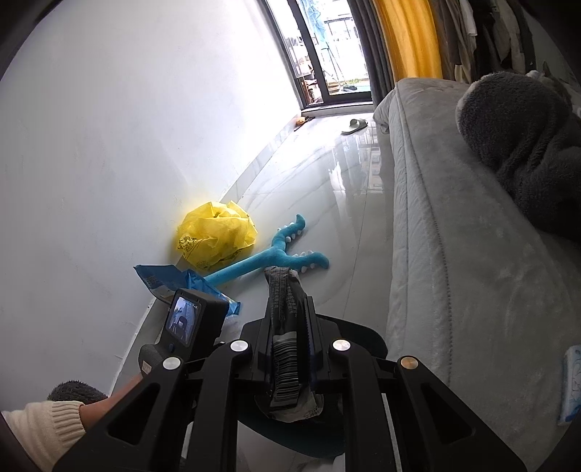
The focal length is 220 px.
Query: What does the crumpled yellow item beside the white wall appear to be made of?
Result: Thin plastic
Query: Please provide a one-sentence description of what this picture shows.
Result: The picture shows a black gripper above a dark round container on a shiny floor, with a branching blue object and a crumpled yellow item near a white wall, and a large piece of furniture with a grey cover on the right.
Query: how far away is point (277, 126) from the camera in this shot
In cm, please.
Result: About 157.8 cm.
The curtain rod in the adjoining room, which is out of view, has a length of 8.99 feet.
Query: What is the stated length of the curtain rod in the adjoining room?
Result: 8.99 feet
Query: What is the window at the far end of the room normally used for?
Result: Letting in light and air
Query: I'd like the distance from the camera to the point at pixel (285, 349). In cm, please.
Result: About 9.7 cm.
